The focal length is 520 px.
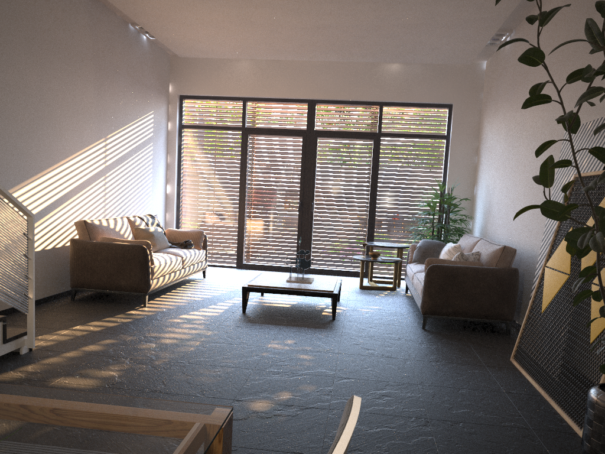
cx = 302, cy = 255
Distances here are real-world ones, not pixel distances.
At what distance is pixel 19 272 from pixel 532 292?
432cm

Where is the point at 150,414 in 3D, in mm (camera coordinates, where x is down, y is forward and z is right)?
(407, 1341, -388)

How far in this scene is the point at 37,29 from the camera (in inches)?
208

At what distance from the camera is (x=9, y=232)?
11.9 feet

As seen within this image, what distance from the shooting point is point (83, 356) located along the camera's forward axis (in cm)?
397

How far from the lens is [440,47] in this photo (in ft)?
23.4

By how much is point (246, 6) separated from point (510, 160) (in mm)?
3653

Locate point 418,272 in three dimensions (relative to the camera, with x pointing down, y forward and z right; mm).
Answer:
(211, 6504, 1436)

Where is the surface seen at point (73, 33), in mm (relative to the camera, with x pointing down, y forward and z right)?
(-2504, 5908, -2586)

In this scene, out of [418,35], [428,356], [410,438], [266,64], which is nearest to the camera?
[410,438]

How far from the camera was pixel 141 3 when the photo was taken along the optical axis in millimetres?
6056

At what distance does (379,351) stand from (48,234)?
12.4ft

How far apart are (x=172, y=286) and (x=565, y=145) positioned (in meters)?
4.97

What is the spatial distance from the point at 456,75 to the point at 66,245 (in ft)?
20.5

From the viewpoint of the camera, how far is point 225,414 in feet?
4.49

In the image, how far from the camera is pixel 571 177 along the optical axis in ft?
14.4

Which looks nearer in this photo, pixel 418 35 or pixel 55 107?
pixel 55 107

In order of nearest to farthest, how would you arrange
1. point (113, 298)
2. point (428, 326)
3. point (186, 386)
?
point (186, 386)
point (428, 326)
point (113, 298)

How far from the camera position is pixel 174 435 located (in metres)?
1.23

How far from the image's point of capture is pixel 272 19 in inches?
251

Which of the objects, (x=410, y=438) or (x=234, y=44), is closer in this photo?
(x=410, y=438)

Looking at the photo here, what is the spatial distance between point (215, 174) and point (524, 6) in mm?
5301

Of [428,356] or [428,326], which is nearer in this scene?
[428,356]
